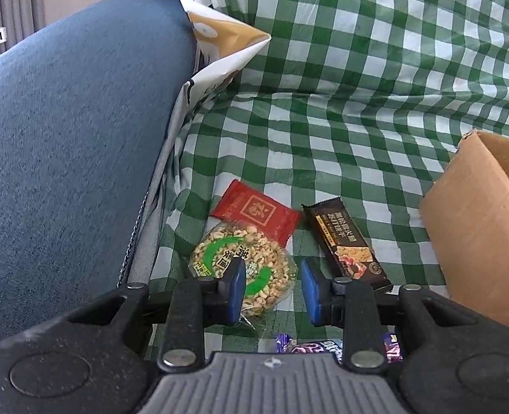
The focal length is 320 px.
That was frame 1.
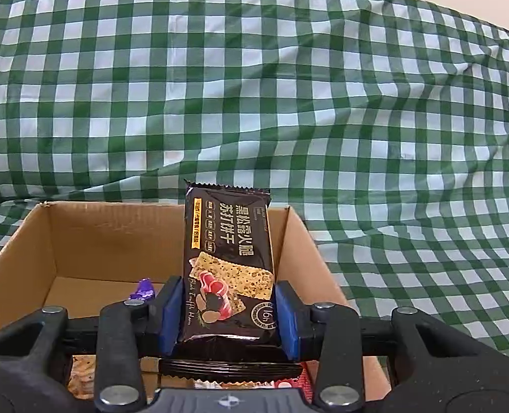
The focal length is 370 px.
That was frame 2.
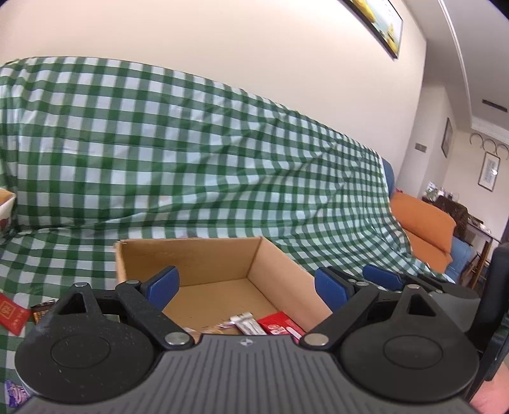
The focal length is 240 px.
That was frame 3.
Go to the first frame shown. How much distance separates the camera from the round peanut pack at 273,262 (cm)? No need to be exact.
26 cm

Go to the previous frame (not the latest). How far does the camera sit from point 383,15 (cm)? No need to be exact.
61 cm

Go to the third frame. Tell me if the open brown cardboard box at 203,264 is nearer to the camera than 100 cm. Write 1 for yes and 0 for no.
1

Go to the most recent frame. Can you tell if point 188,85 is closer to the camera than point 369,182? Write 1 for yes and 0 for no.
1

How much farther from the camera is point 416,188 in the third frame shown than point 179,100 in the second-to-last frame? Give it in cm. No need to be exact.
194 cm

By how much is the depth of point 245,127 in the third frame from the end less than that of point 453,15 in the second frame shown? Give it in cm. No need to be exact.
21 cm

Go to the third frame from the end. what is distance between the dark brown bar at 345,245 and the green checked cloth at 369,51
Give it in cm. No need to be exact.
31 cm

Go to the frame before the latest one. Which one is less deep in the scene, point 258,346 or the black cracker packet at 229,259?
point 258,346

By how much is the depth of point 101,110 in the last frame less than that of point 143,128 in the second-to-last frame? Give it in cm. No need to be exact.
13 cm

